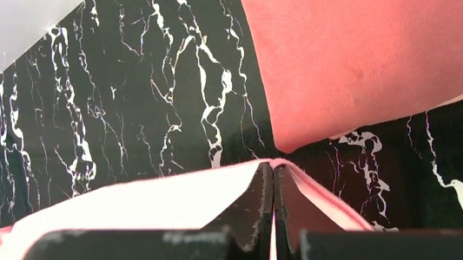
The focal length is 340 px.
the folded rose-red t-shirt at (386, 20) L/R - right
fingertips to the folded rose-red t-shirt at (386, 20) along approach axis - 0.055m
